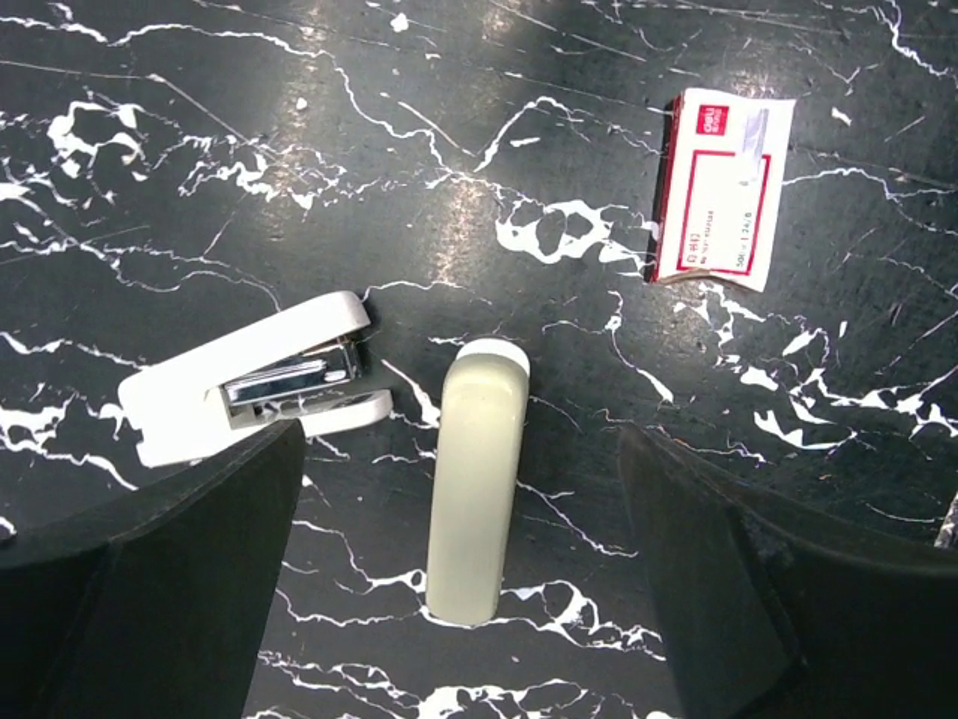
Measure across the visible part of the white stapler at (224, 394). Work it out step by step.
Real size: about 9.4 cm
Edge pixels: (129, 422), (356, 356)
Size in the image = sqrt((356 - 129)^2 + (422 - 356)^2) = 236 px
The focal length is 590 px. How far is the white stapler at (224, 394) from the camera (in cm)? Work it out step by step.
Depth = focal length * real size / size in the image = 590 * 9.4 / 236 = 23.5 cm
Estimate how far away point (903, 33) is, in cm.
20.4
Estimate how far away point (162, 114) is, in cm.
23.6
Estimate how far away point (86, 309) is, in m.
0.253
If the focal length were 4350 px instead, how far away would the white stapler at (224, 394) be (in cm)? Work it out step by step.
Depth = focal length * real size / size in the image = 4350 * 9.4 / 236 = 173.3 cm
